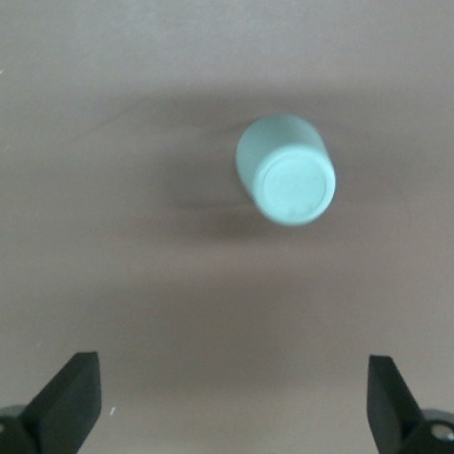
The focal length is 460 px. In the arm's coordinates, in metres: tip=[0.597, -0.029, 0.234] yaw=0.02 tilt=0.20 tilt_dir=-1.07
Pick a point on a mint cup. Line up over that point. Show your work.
Mint cup: at (287, 169)
Where the gripper would land: (227, 191)
Offset right in the picture: about 0.040 m
Offset up in the picture: about 0.036 m
Picture right, in the arm's axes = (cos(yaw), sin(yaw)) = (cos(0.02), sin(0.02)) = (1.000, 0.020)
Picture up, in the arm's axes = (-sin(yaw), cos(yaw)) = (-0.020, 1.000)
Move = offset right * picture right + offset up * picture up = 0.040 * (1.000, 0.020) + 0.036 * (-0.020, 1.000) = (0.039, 0.037) m
Goal = tip + move = (0.597, -0.029) + (0.039, 0.037) = (0.636, 0.008) m
Distance to move = sqrt(0.039^2 + 0.037^2) = 0.054 m
Lined up before moving (within 0.02 m)? 0.054 >= 0.02, so no
